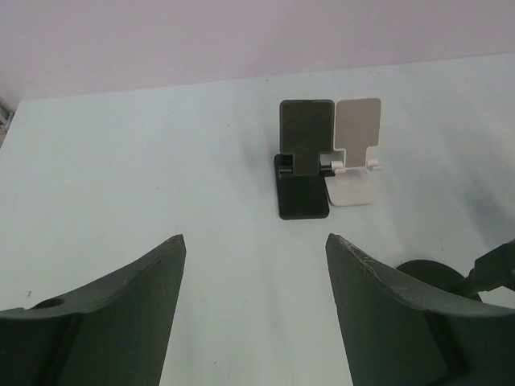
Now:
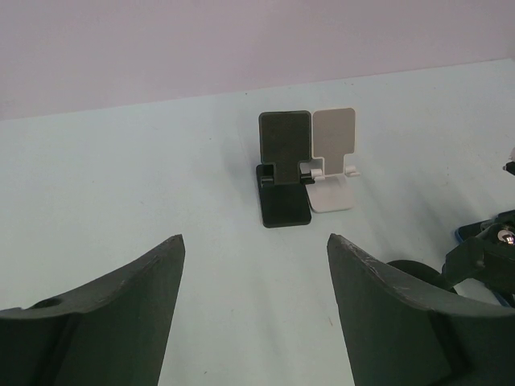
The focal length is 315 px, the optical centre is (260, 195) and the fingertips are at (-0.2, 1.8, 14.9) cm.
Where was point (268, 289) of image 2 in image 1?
[281, 282]
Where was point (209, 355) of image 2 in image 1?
[218, 346]
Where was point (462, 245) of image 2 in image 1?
[494, 251]
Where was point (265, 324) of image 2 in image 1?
[276, 318]
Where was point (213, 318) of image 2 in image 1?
[223, 309]
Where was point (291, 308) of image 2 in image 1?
[303, 302]
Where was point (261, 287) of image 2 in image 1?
[274, 280]
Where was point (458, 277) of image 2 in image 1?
[488, 285]
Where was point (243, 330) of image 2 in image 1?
[253, 323]
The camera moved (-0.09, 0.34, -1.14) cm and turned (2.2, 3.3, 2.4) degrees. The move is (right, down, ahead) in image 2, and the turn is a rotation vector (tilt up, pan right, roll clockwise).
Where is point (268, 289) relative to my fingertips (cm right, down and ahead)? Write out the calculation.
Same point in image 1: (281, 282)
Lens distortion: small
With the camera's turn undone = (281, 282) rotated by (-2.2, -3.3, -2.4) degrees = (267, 294)
Disparity in y = 294 - 289 = 5 px, too small to triangulate
Depth ≈ 39.2 cm
Right of the camera = (x - centre x) × depth / focal length = (268 - 260) × 39.2 / 315 = 1.0 cm
Down from the camera = (y - centre y) × depth / focal length = (289 - 195) × 39.2 / 315 = 11.7 cm
Offset = (right, down, depth) - fingertips = (1.0, 11.7, 39.2) - (-0.2, 1.8, 14.9) = (1.2, 9.9, 24.3) cm
If I closed now, would that point be between the fingertips? no
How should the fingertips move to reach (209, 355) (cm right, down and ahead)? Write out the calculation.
Same point in image 1: (218, 346)
Lens distortion: small, but the parallax is too slight for a reliable depth
Depth ≈ 34.5 cm
Right of the camera ≈ -5.6 cm
Down from the camera ≈ 17.7 cm
Offset = (right, down, depth) - fingertips = (-5.6, 17.7, 34.5) - (-0.2, 1.8, 14.9) = (-5.4, 15.9, 19.6) cm
If I closed now, would that point be between the fingertips? no
